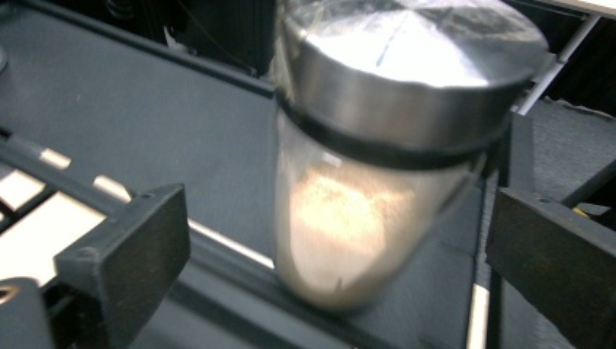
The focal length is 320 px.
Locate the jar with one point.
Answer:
[378, 153]

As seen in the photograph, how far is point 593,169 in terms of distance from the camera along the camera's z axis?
1.638 m

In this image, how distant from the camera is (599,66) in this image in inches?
70.60

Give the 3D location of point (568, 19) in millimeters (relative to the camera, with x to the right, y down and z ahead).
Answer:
(1409, -833, 1693)

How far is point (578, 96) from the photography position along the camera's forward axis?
1.934 meters

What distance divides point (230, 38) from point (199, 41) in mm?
213

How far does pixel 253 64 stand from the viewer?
1810mm

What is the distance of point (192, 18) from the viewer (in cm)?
170.6

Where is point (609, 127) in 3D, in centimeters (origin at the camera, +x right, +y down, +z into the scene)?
(182.2, -28.4, 189.5)

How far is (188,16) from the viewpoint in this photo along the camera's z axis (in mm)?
1706

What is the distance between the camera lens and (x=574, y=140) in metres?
1.778

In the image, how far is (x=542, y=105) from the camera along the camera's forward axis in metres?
1.982

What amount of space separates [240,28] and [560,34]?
5.783 ft

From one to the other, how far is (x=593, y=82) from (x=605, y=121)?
27.4 centimetres
